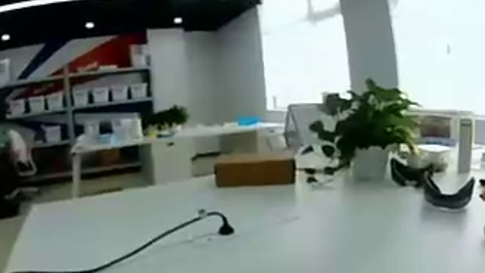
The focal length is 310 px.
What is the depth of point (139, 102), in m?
5.773
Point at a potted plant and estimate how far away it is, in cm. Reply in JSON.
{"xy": [375, 123], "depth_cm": 98.7}
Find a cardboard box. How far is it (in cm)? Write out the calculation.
Pixel: (235, 170)
Endpoints: (214, 171), (294, 168)
Size in pixels = √((294 - 214)² + (171 - 168)²) = 80 px
Real size ≈ 29.5 cm
Depth = focal length · real size / size in pixels = 310 · 29.5 / 80 = 114.3 cm
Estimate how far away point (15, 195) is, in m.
3.977
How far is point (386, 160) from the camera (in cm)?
101.0
